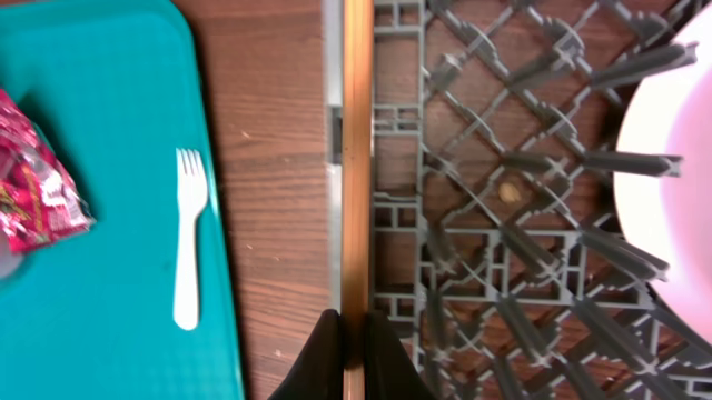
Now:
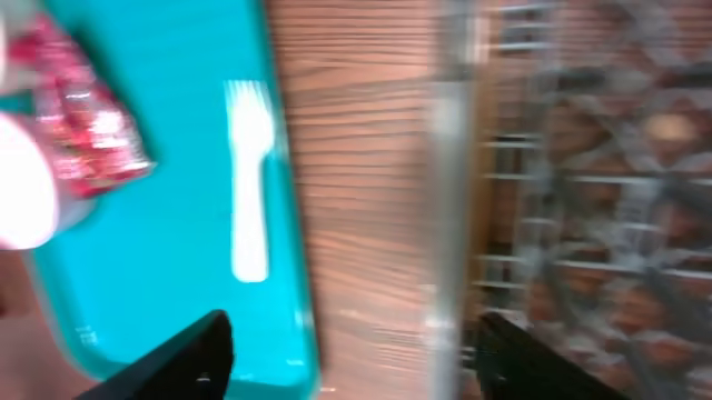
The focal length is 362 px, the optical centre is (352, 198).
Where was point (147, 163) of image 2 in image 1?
[87, 221]
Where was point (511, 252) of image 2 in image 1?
[407, 291]
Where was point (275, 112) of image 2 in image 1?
[210, 176]
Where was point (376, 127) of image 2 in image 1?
[298, 190]
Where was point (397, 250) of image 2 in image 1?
[318, 293]
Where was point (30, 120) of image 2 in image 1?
out of view
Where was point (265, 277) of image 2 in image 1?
[197, 323]
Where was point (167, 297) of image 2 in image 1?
[96, 351]
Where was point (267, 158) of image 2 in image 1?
[200, 216]
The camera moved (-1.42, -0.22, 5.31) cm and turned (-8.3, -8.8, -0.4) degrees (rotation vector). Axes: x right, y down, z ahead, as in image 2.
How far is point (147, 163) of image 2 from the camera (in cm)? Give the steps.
In image 1: (87, 221)
Lens distortion: small
Corrected for the turn = (87, 221) rotated by (8.3, 8.8, 0.4) degrees = (164, 167)
Shift in x = 164 - 147 = 17 px
Pixels from centre = 164 - 352 = -188 px
Depth = (focal length × move right - pixels from centre × move ahead) / shift = (362 × (-1.42) - (-188) × 5.31) / 17 = (-514.04 - (-998.28)) / 17 = 484.24 / 17 = 28.5 cm
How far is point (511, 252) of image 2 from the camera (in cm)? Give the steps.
In image 1: (407, 291)
Lens distortion: small
Corrected for the turn = (407, 291) rotated by (8.3, 8.8, 0.4) degrees = (463, 239)
Shift in x = 463 - 511 = -48 px
Pixels from centre = 463 - 352 = 111 px
Depth = (focal length × move right - pixels from centre × move ahead) / shift = (362 × (-1.42) - 111 × 5.31) / (-48) = (-514.04 - 589.41) / (-48) = -1103.45 / (-48) = 23.0 cm
